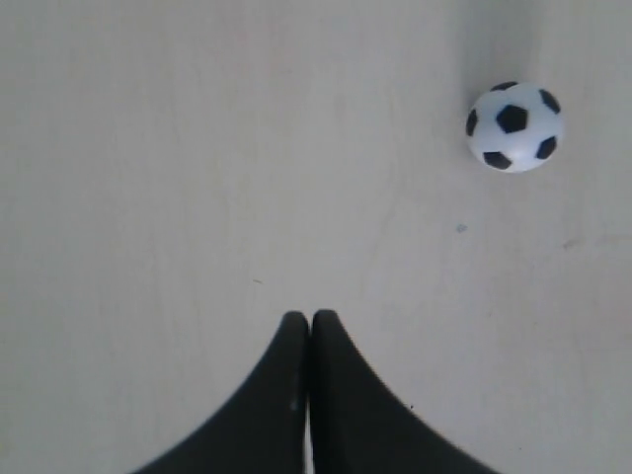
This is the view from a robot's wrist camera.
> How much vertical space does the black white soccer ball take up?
Approximately 3.5 centimetres.
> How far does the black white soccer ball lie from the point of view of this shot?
Approximately 18.0 centimetres.
